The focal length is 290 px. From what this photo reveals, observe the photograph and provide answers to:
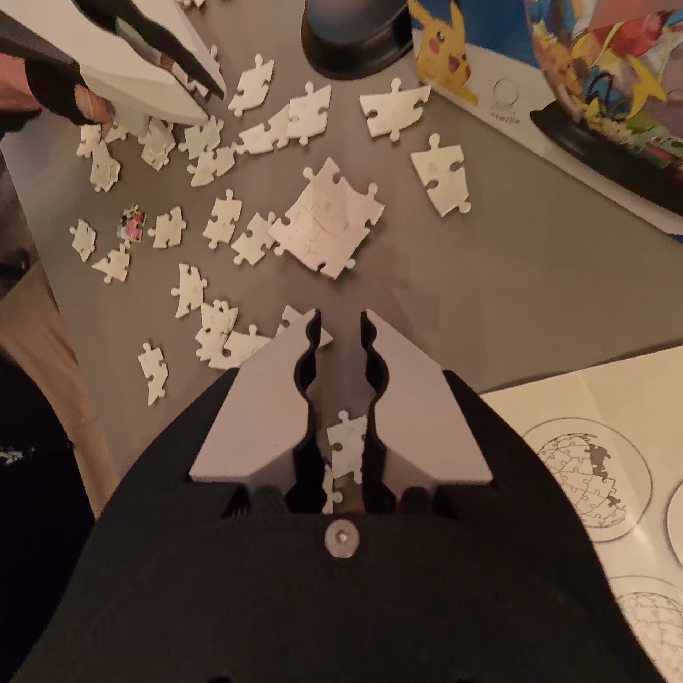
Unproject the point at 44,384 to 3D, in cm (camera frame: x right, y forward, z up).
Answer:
(-29.5, 28.5, -4.3)

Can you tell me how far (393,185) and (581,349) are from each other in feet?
0.417

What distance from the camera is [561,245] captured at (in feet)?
0.440

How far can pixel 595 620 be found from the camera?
4.4 centimetres

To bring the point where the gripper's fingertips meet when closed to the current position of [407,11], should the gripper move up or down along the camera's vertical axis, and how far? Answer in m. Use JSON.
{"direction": "up", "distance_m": 0.164}

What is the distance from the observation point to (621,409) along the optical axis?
4.81 inches

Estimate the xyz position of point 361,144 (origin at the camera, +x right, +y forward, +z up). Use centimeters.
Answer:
(1.2, 17.3, 11.9)

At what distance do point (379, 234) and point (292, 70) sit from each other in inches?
5.30

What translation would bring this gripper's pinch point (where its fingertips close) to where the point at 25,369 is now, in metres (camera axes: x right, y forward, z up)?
(-0.323, 0.140, -0.043)

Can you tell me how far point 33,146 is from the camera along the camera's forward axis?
30.5cm

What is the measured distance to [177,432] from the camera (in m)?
0.073

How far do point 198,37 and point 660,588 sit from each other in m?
0.346

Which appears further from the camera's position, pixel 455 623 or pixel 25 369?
pixel 25 369

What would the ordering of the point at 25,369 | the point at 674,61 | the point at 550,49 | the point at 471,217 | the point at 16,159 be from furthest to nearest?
the point at 16,159 > the point at 25,369 > the point at 471,217 > the point at 550,49 > the point at 674,61

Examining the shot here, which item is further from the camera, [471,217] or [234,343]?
[234,343]

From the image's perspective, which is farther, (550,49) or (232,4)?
(232,4)

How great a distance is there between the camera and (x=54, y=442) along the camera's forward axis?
0.843 ft

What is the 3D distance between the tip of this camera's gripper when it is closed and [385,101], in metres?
0.127

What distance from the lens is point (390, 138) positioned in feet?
0.547

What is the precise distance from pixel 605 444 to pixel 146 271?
31.1 centimetres

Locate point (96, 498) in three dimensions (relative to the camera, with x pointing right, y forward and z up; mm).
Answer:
(-214, 251, -137)

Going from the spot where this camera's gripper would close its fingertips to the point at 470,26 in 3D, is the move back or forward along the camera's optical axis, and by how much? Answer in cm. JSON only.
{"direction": "back", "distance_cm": 4.1}

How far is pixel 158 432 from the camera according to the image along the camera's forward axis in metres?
0.220

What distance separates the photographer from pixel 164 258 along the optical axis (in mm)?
227

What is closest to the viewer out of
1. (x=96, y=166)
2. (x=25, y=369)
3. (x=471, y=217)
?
(x=471, y=217)

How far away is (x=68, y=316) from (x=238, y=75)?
0.840ft

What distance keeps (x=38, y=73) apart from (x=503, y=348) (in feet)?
0.909
